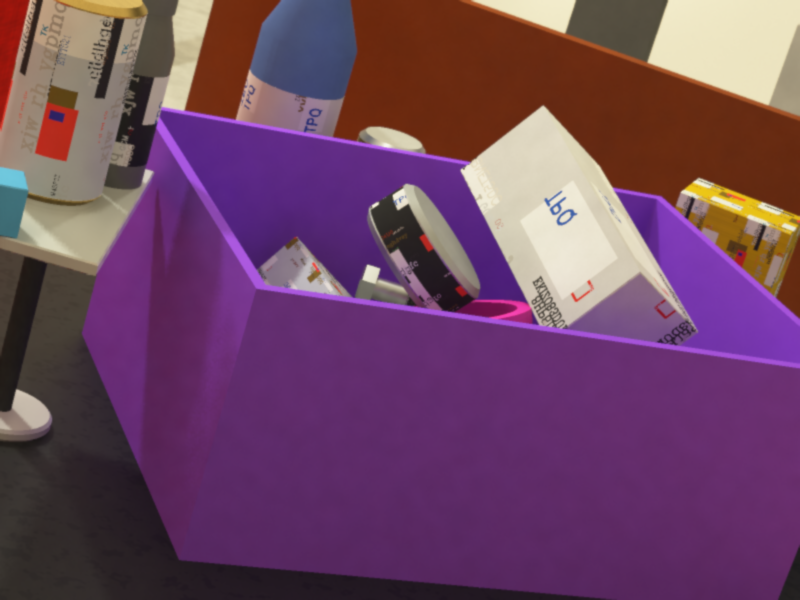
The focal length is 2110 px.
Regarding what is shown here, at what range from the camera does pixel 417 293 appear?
129.9 cm

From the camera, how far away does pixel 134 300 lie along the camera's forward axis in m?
1.343

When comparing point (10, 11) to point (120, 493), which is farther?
point (10, 11)

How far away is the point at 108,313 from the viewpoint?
1.394 metres

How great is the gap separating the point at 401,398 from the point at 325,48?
0.470 metres

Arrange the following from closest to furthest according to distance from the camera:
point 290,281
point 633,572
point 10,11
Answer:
1. point 633,572
2. point 290,281
3. point 10,11

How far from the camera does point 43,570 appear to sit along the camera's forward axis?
3.732ft

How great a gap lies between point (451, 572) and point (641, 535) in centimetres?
12.3

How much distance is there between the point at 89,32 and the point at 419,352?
0.258 meters

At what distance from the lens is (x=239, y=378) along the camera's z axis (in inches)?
45.46

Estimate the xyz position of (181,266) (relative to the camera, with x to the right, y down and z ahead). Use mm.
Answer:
(-131, -20, 1262)

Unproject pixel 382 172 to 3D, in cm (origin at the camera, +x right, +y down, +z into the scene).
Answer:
(-1.2, -8.8, 146.1)

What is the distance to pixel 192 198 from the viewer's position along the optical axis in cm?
126.1

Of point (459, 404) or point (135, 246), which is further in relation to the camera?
point (135, 246)

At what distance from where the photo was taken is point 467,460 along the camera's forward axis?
4.021 feet

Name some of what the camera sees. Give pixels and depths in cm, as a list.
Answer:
- can (423, 250): 129.1 cm

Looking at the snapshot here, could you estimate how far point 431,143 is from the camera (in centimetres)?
208.4

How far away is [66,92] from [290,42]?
0.415 meters
